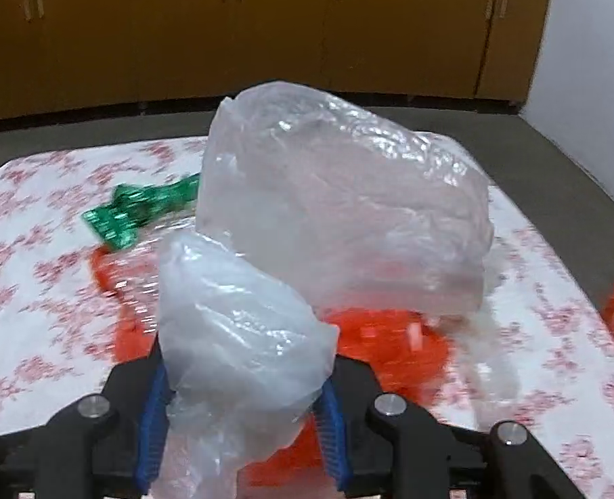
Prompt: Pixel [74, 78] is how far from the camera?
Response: Close to 134.1 centimeters.

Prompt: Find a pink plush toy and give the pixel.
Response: I don't see any pink plush toy in this image.

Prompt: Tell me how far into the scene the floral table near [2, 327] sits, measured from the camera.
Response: Roughly 22.9 centimeters from the viewpoint.

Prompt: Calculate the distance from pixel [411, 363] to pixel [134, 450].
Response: Best guess: 16.6 centimeters.

